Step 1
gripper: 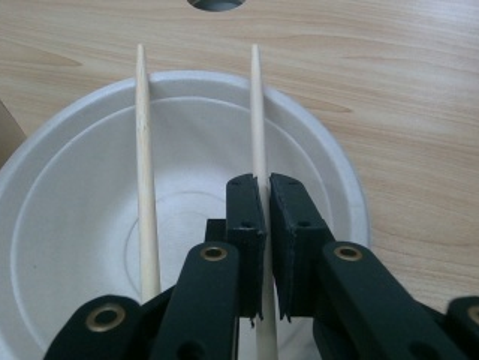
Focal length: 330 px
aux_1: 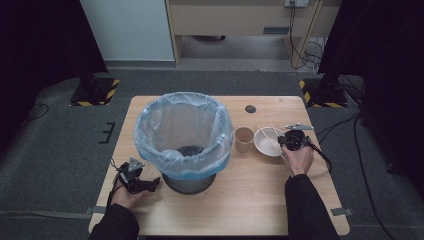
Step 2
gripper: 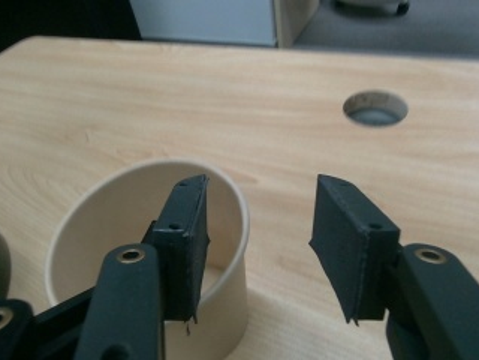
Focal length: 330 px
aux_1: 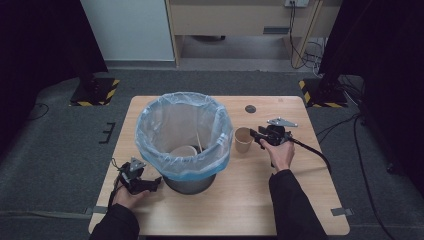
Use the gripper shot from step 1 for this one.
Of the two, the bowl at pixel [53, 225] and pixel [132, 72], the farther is pixel [132, 72].
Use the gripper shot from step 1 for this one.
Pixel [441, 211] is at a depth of 0.163 metres.
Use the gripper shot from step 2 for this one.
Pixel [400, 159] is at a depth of 0.231 metres.
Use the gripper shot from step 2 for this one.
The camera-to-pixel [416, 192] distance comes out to 0.210 metres.
